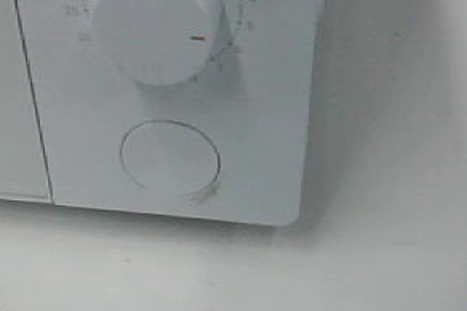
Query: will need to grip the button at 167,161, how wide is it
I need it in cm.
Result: about 3.5 centimetres
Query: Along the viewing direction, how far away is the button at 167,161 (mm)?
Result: about 276 millimetres
